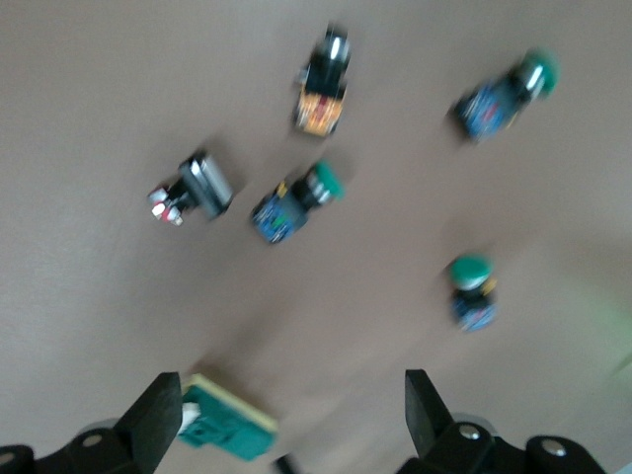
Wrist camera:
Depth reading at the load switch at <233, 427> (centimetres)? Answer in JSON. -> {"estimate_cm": 40.4}
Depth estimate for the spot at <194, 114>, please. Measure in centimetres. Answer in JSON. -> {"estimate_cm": 30.9}
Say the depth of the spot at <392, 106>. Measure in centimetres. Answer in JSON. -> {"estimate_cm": 33.2}
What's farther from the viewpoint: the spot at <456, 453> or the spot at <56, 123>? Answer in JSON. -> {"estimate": "spot at <56, 123>"}
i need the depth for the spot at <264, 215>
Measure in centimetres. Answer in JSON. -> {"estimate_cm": 32.6}
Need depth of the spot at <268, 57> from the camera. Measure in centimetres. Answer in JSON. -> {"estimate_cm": 30.2}
